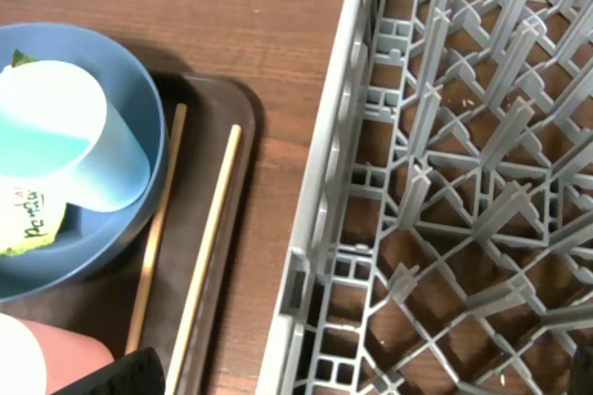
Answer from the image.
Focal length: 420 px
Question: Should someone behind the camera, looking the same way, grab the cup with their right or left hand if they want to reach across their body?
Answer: right

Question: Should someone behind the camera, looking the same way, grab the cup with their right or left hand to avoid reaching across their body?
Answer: left

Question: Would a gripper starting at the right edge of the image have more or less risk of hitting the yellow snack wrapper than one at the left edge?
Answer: less

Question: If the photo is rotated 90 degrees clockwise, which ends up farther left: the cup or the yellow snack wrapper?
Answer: the yellow snack wrapper

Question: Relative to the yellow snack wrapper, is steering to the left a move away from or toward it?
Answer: toward

